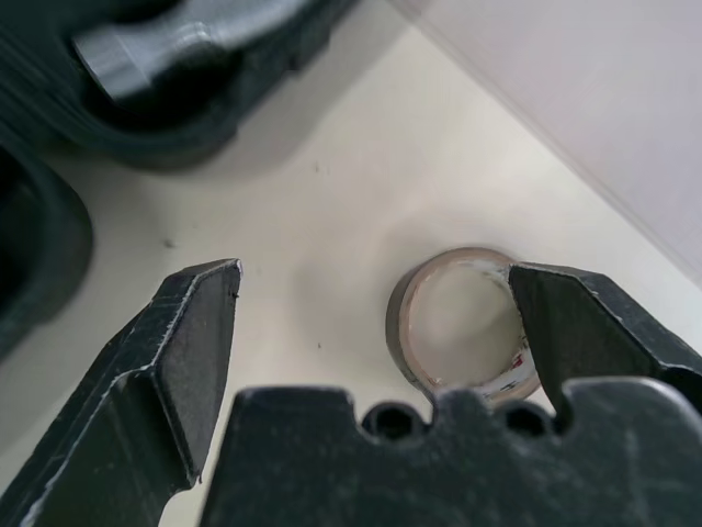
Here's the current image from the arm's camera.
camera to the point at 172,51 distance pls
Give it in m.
It's about 0.129 m away.
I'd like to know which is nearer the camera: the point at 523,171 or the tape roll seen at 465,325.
the tape roll seen at 465,325
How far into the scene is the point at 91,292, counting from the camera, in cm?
I'd say 13.1 cm.
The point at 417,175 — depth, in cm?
I'd say 15.7 cm.
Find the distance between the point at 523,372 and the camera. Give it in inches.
It's about 5.5 in away.
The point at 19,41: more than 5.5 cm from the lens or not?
Yes
